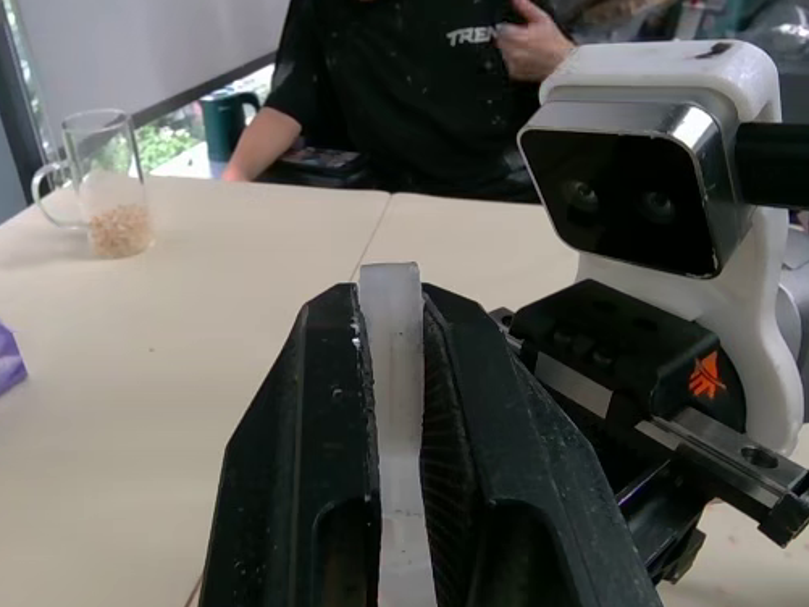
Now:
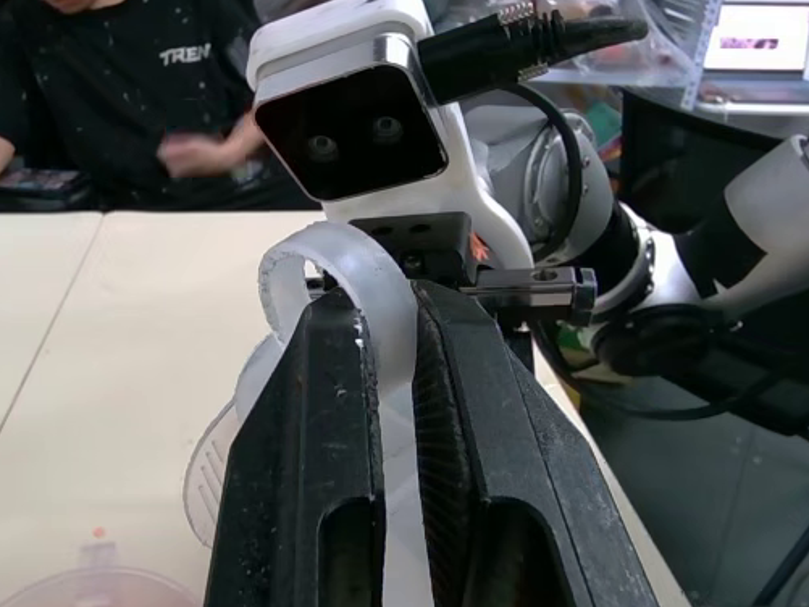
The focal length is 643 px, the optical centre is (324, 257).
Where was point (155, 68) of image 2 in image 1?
[441, 49]
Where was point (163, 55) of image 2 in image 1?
[451, 36]
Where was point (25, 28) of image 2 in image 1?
[321, 14]
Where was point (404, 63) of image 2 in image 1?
moved
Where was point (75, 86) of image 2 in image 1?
[363, 70]
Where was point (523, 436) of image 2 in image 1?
on the gripper
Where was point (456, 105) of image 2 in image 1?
moved
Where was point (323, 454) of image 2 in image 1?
on the gripper
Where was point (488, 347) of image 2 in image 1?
on the gripper
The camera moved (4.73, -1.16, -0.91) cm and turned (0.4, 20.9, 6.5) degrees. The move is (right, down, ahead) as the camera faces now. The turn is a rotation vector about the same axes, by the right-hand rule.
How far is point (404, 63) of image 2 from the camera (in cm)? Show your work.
Same point in image 1: it moved, so can't triangulate
Depth ≈ 14.1 cm
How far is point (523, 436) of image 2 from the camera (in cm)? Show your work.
Same point in image 1: it moves with the camera, so can't triangulate
Depth ≈ 6.5 cm
